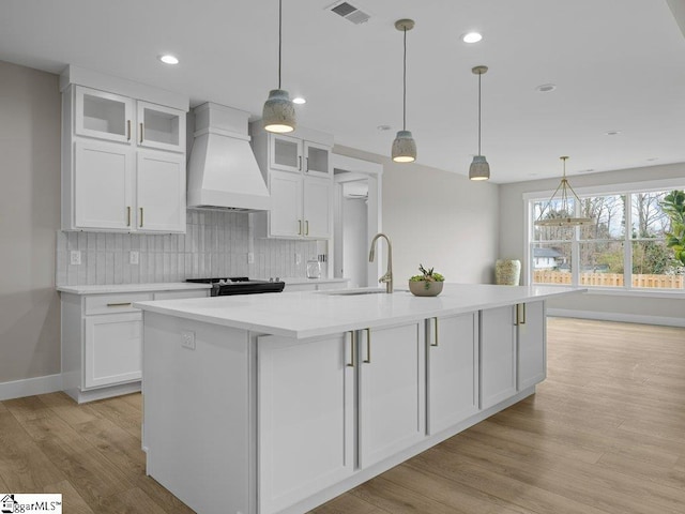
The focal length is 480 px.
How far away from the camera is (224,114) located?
15.3 feet

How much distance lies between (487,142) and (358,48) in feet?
10.7

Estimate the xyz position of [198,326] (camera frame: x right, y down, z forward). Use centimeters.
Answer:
(-62, 30, 205)

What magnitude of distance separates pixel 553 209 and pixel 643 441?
272 inches

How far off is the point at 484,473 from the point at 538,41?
2799 millimetres

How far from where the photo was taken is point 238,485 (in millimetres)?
1839

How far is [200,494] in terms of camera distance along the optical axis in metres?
2.03

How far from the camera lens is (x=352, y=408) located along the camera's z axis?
2166mm

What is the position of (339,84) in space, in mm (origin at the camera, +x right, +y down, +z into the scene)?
(-23, -1488, 4125)

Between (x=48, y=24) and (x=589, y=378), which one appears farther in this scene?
(x=589, y=378)

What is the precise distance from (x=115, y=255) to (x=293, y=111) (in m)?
2.63

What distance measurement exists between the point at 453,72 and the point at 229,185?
2227 mm

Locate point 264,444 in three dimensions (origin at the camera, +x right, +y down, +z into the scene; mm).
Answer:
(-293, 708, 1807)

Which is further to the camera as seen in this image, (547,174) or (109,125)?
(547,174)

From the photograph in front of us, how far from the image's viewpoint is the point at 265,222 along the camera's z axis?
5.12 metres

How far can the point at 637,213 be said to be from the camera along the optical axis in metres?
8.09

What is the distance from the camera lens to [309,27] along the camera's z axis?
310cm

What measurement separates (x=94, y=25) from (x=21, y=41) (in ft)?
2.25

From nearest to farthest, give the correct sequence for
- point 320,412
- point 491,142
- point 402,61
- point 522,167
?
1. point 320,412
2. point 402,61
3. point 491,142
4. point 522,167

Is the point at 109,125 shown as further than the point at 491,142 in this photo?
No

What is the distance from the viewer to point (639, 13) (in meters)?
2.93

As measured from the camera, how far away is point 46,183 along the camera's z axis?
387 cm

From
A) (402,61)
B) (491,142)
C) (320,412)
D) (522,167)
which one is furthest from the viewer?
(522,167)
